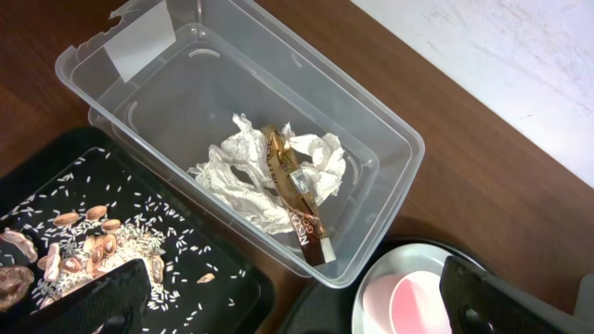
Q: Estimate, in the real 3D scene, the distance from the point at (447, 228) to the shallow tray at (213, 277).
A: 31.9 centimeters
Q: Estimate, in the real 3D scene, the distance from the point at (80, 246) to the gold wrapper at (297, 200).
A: 22.5 centimeters
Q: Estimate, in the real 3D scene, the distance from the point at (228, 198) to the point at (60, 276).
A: 17.5 centimeters
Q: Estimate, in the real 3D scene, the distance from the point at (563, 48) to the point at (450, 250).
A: 29.6 centimeters
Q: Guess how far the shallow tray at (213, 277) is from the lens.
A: 32.7 centimeters
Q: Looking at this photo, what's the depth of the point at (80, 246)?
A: 29.9 centimeters
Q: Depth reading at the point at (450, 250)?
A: 39.7 centimeters
